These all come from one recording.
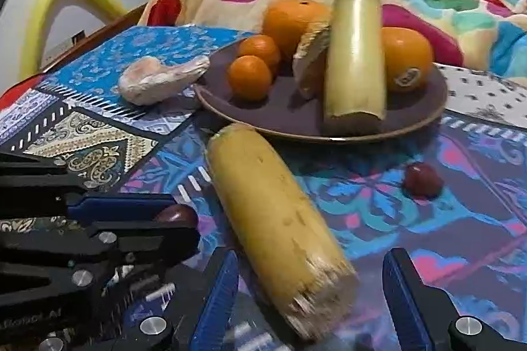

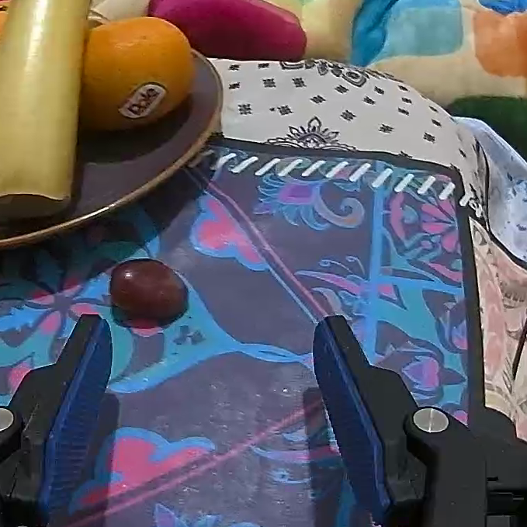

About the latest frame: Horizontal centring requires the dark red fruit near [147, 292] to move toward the right.
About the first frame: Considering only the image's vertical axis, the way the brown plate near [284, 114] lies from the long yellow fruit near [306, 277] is up.
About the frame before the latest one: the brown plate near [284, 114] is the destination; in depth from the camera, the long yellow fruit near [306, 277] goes farther
